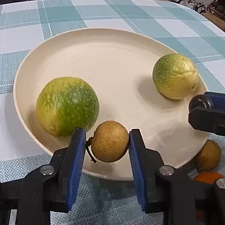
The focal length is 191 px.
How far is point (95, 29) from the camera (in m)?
0.29
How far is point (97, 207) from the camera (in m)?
0.14
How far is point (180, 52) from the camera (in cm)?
34.5
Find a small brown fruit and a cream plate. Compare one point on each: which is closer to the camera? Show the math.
Small brown fruit: pixel (110, 142), depth ≈ 11.7 cm
Cream plate: pixel (112, 51), depth ≈ 29.2 cm
Comparison: 11.7 < 29.2
Closer to the camera: small brown fruit
